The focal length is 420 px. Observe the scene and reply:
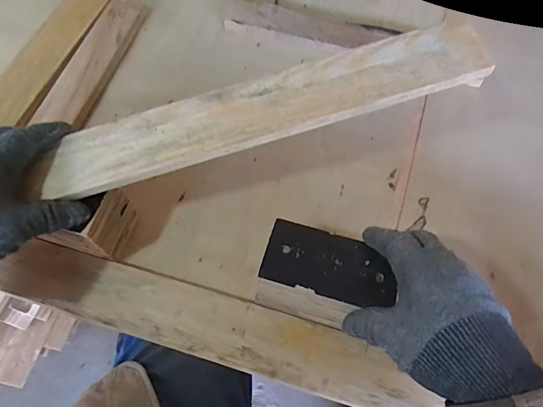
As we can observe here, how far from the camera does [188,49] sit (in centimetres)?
56.5

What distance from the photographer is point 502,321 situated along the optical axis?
284 millimetres

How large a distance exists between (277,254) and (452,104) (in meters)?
0.335

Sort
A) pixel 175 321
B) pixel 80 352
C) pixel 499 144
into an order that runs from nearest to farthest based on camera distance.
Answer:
pixel 175 321
pixel 499 144
pixel 80 352

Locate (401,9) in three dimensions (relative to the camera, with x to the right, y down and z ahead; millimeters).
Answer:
(186, -278, 604)

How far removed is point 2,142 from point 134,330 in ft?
0.671

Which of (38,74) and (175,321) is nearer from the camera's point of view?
(175,321)

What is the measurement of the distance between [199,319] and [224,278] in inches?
2.04

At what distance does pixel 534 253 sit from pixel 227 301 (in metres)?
0.341

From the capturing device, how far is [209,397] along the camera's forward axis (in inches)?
18.82

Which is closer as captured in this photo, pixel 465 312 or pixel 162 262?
pixel 465 312

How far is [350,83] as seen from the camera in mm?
369

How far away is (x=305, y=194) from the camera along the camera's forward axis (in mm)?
489

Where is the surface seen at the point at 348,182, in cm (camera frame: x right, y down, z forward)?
(9.1, -2.4, 49.7)

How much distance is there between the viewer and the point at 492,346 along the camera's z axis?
0.266 meters

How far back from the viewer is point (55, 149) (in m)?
0.372

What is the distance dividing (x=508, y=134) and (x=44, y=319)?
0.872m

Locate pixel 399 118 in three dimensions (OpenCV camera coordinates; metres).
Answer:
(0.163, -0.109, 0.538)

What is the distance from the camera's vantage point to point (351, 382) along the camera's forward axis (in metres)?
0.395

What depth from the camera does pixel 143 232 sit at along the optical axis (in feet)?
1.540

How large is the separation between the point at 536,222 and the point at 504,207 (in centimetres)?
3.7

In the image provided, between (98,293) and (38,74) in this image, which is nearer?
(98,293)

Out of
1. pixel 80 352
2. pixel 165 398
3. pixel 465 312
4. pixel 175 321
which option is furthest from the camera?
pixel 80 352
